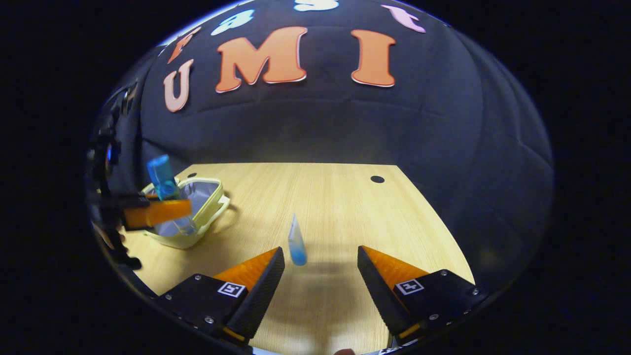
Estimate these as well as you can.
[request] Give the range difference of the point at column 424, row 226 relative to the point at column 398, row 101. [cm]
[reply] -12.9 centimetres
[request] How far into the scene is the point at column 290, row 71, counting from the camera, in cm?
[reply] 42.0 centimetres
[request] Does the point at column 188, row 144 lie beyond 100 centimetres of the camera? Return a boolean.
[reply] false
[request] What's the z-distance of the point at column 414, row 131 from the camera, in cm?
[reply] 53.3 centimetres
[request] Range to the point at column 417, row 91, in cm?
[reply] 42.2 centimetres
